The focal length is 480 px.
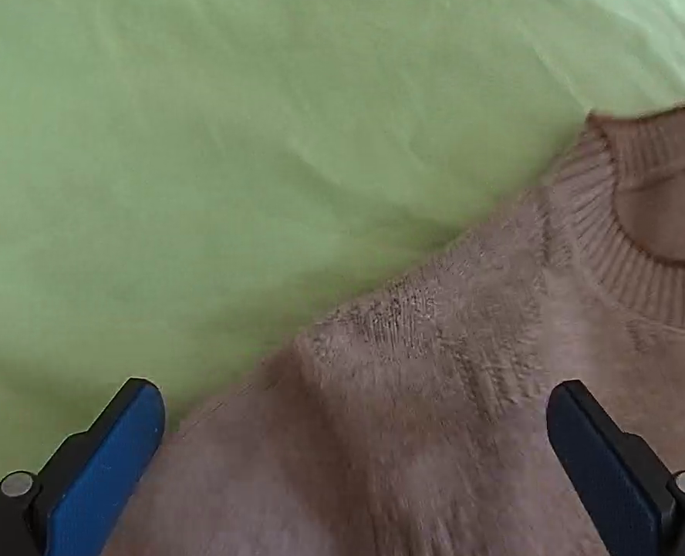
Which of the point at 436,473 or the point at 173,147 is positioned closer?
the point at 436,473

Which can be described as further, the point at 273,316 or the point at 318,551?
the point at 273,316

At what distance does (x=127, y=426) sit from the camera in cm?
9.3

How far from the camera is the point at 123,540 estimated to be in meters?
0.110

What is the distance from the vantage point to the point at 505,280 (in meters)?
0.144

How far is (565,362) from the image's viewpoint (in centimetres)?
14.3

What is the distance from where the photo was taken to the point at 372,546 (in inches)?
4.51

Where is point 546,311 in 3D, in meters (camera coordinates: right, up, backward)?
(0.066, -0.012, -0.145)

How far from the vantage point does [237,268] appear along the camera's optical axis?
0.492 feet

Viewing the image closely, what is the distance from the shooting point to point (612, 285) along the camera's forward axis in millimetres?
155

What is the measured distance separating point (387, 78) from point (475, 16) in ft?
0.170

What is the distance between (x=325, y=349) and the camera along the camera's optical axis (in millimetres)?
129

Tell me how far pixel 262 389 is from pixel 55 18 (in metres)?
0.167

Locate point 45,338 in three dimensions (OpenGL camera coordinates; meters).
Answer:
(-0.098, -0.021, -0.134)

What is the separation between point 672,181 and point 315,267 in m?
0.144

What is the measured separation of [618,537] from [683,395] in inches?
4.40

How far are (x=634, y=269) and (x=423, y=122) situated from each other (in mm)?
99

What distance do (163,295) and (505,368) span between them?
10.9 centimetres

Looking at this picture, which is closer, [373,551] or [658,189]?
[373,551]

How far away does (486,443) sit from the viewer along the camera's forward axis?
5.05 inches

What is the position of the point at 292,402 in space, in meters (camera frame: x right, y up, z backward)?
(-0.014, -0.034, -0.127)
